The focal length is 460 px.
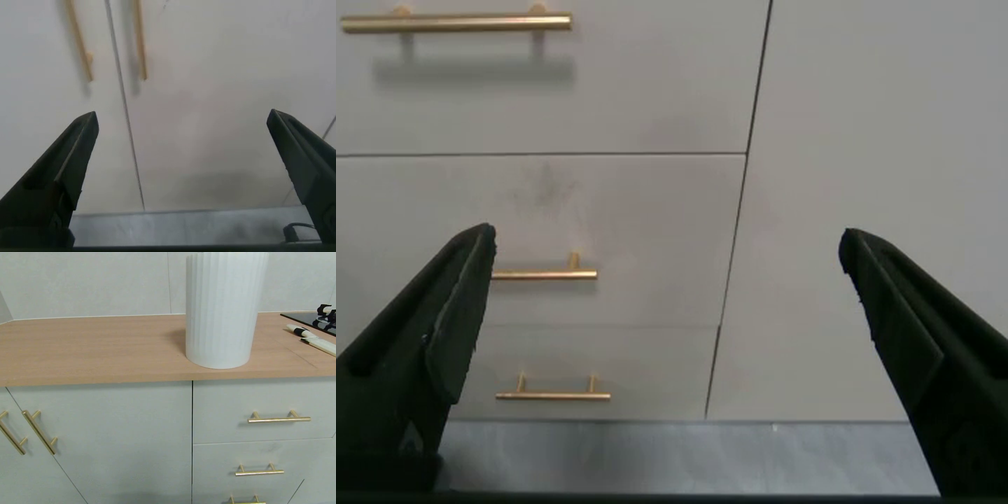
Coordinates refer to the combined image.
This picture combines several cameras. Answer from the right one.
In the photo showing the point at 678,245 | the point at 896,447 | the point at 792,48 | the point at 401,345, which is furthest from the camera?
the point at 896,447

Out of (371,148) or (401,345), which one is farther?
(371,148)

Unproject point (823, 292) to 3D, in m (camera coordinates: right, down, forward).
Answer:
(0.179, 0.047, 0.558)

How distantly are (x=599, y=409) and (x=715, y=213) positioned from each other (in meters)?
0.428

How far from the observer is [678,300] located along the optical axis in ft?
1.783

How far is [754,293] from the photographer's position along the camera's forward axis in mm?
548

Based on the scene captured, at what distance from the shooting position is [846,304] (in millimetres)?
580

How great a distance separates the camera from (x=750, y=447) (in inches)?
28.63

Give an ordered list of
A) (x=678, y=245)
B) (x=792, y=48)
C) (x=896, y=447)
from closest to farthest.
(x=792, y=48)
(x=678, y=245)
(x=896, y=447)

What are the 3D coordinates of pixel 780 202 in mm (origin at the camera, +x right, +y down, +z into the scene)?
(104, -49, 455)

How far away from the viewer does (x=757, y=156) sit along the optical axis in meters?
0.414

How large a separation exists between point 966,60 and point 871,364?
433 mm

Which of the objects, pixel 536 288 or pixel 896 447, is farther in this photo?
pixel 896 447

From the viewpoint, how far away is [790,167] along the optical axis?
16.79 inches

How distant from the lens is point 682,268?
0.505m

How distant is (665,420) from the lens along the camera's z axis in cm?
75.9

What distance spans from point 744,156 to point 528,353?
1.262 feet

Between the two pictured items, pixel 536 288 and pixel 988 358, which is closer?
pixel 988 358

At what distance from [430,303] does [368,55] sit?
1.073 feet

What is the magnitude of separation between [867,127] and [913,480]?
56.7cm

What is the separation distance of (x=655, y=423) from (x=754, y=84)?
0.573 metres

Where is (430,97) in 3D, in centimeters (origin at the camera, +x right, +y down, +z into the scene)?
(-18.9, -12.1, 34.3)

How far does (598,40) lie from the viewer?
0.329m
